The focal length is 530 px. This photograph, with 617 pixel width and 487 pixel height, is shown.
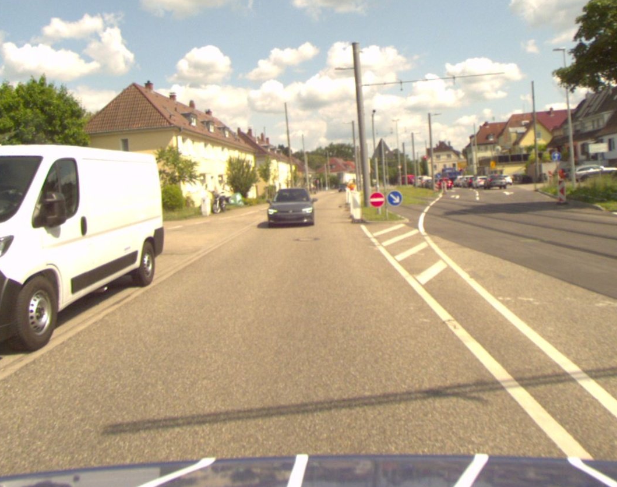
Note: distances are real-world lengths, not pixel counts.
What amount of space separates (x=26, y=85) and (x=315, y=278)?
35.4 meters

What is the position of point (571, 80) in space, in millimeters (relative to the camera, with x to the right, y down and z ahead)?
(12242, -7629, 24319)

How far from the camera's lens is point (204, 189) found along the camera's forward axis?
44910 millimetres

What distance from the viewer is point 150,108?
39416 millimetres

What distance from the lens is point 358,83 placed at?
31.1 meters

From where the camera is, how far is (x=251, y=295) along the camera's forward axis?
27.3 feet

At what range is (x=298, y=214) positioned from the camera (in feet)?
63.9

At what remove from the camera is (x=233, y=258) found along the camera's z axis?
12626 millimetres

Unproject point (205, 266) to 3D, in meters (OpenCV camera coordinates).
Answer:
(-2.23, 0.47, 11.39)

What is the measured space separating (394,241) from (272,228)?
595 centimetres

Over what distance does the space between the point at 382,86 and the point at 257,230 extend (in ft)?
50.8

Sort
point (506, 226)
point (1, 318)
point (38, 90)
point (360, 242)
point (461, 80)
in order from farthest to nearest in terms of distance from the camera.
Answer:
point (38, 90), point (461, 80), point (506, 226), point (360, 242), point (1, 318)

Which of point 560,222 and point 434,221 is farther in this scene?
point 434,221

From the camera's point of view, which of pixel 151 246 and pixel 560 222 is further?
pixel 560 222

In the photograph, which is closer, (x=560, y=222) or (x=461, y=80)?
(x=560, y=222)

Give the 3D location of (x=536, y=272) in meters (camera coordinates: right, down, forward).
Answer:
(4.06, 0.49, 9.62)

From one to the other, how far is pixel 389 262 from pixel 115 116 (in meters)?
33.8

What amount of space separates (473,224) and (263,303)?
560 inches

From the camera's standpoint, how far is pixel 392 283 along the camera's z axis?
9058 millimetres

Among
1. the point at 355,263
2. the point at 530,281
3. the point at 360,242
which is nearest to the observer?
the point at 530,281

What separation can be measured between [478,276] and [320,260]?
389 centimetres

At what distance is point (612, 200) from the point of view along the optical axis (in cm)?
2306

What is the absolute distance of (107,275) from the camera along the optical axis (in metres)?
7.16
